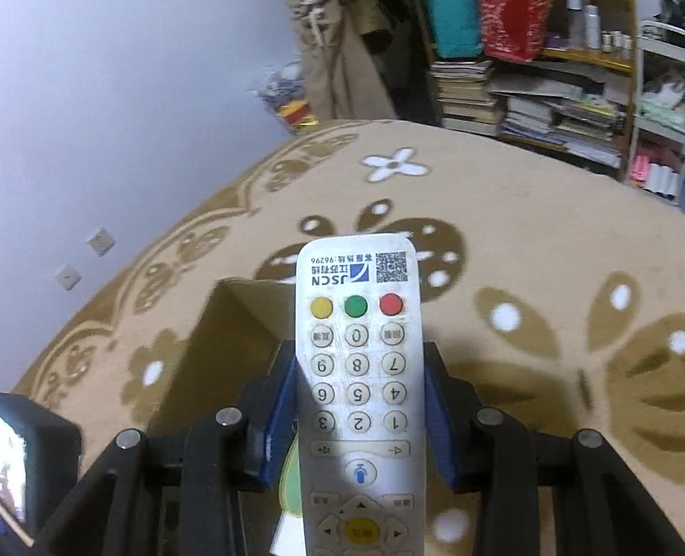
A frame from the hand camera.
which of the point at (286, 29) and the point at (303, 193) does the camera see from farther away point at (286, 29)
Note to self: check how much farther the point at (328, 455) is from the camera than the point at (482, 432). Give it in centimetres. 3.0
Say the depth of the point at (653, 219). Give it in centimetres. 27.8
